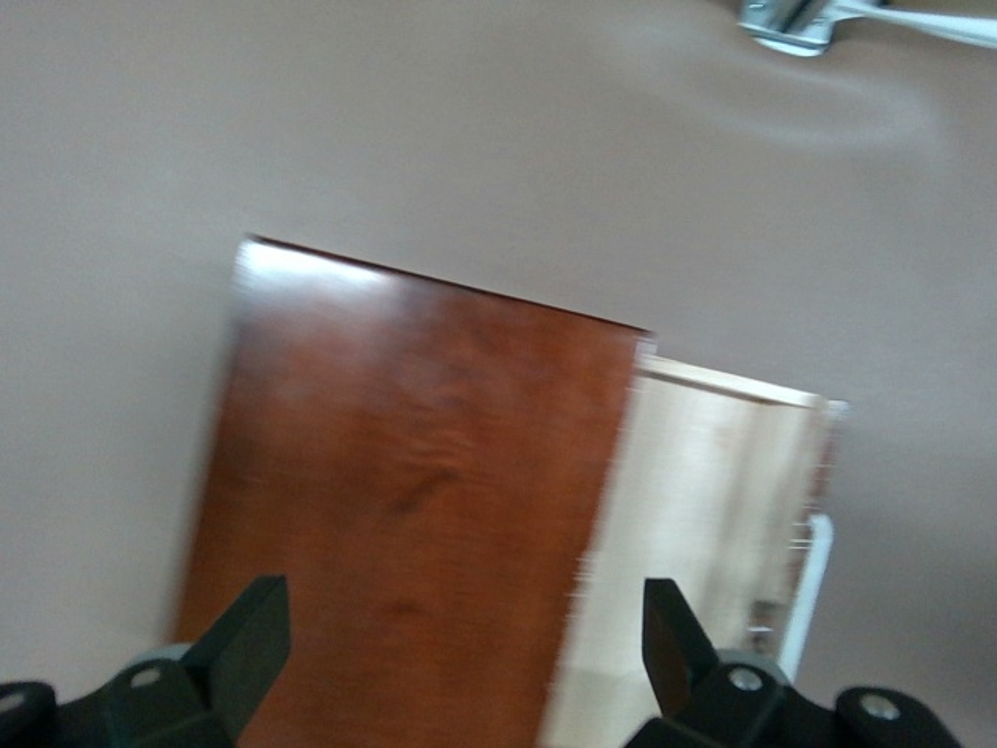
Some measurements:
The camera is 581 millimetres above the floor.
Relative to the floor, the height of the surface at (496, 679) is 210 millimetres.
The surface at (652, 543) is 102 millimetres above the floor.
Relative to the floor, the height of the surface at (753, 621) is 165 millimetres.
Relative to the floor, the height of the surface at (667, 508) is 104 millimetres.
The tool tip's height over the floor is 420 millimetres.
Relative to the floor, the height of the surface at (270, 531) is 209 millimetres.
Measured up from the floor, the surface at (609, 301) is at 0 millimetres.
